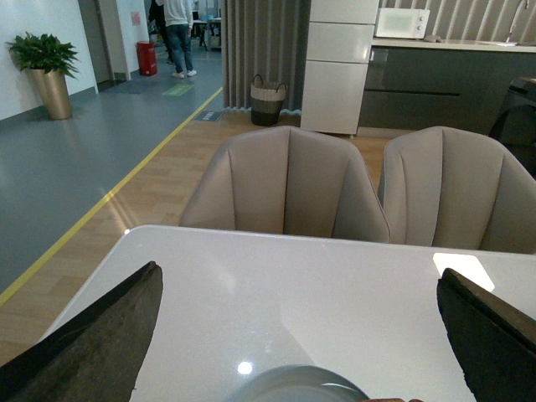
Operator: Estimate how much forward motion is left before the fingertips draw level with the plate at (293,388). No need to be exact.
Robot: approximately 18 cm
Operator: Per the end effector's camera, does it need to go up or down to point at the plate at (293,388)?
Robot: down
